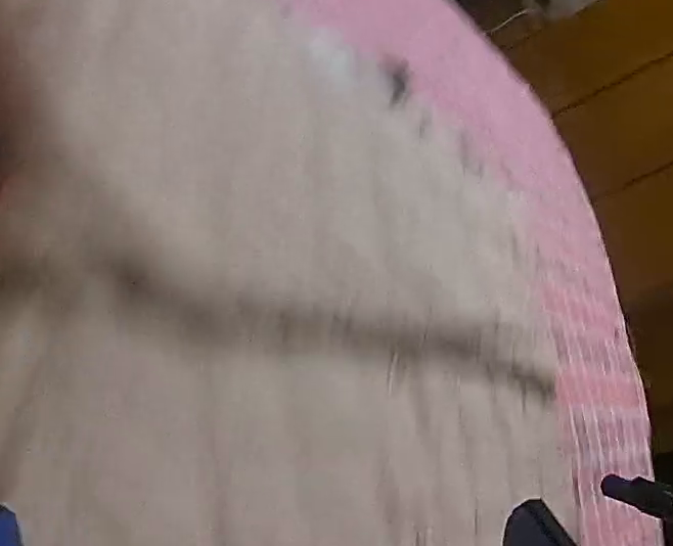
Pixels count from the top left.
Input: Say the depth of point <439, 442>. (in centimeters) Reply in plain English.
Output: Point <439, 442> sits 38.3 cm from the camera.
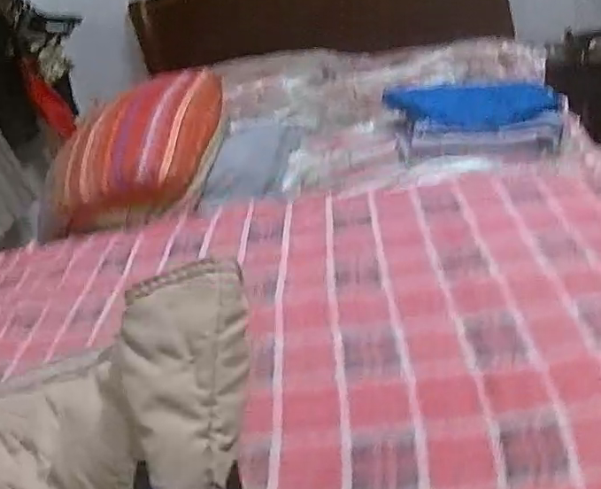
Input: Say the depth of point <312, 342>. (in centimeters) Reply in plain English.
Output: Point <312, 342> sits 51.8 cm from the camera.
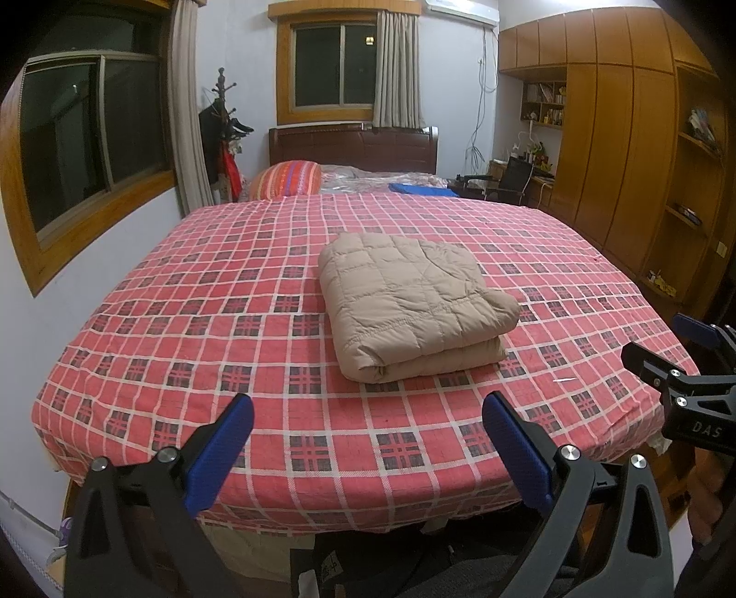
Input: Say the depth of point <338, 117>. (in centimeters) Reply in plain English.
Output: Point <338, 117> sits 286.6 cm from the camera.
